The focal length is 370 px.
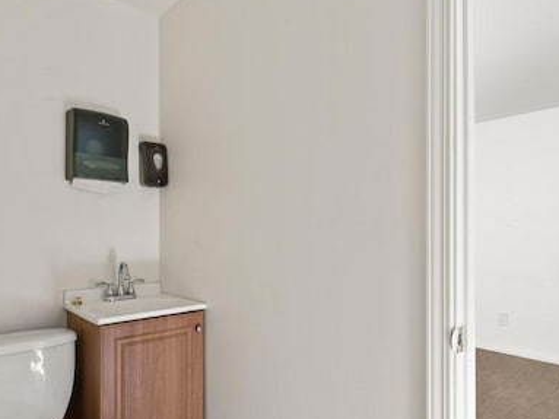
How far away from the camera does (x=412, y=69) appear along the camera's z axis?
3.76 ft

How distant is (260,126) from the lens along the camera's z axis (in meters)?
1.54

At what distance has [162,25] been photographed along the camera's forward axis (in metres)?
2.15

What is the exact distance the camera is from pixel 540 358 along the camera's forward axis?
385 cm

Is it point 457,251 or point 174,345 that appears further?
point 174,345

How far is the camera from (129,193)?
195 centimetres

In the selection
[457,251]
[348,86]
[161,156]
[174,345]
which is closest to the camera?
[457,251]

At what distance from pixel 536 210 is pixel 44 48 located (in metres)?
4.26

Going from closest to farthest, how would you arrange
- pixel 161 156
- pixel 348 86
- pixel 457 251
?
1. pixel 457 251
2. pixel 348 86
3. pixel 161 156

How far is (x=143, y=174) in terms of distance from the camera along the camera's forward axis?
196cm

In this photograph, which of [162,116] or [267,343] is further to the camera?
[162,116]

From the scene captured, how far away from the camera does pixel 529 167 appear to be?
4.04 meters

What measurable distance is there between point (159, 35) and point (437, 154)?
1.79 m

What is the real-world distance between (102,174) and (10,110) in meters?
0.48

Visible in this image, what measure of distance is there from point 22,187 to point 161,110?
873 mm

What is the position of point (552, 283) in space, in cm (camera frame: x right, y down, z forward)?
(251, 73, 385)

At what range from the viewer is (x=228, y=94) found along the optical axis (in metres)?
1.70

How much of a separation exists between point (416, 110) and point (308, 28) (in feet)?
1.76

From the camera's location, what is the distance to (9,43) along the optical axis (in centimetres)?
161

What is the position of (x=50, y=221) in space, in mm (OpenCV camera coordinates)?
(-1116, 54, 1650)

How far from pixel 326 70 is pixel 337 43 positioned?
3.4 inches

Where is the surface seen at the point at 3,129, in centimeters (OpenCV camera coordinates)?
(-125, -36, 155)

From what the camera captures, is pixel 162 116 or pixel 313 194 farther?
pixel 162 116
